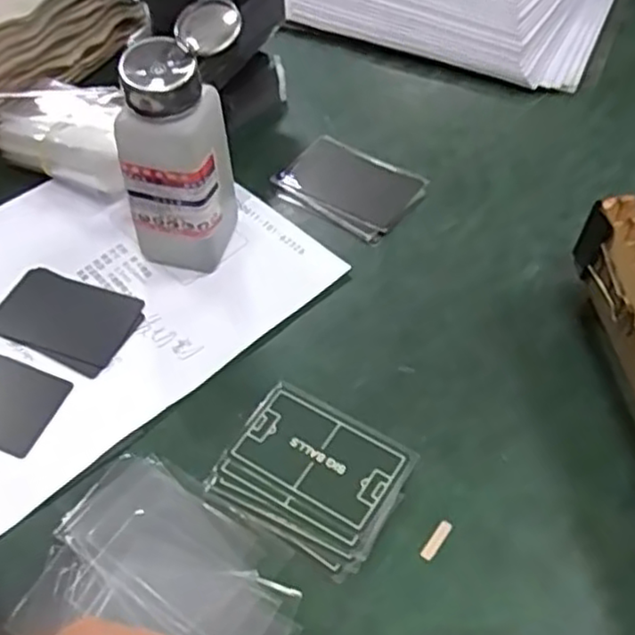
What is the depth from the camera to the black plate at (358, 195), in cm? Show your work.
Edges: (295, 158), (405, 215)
Physical size across the line of sight ≈ 8.4 cm
Size in the image = √((405 − 295)² + (215 − 158)²) = 124 px
Focal length ≈ 700 px
Distance from the camera = focal length × physical size ÷ size in the image = 700 × 8.4 ÷ 124 = 47.4 cm
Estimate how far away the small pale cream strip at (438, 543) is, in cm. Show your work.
Edges: (449, 521), (423, 560)
Physical size across the line of sight ≈ 2.3 cm
Size in the image = √((449 − 423)² + (560 − 521)²) = 47 px
Distance from the camera = focal length × physical size ÷ size in the image = 700 × 2.3 ÷ 47 = 34.3 cm
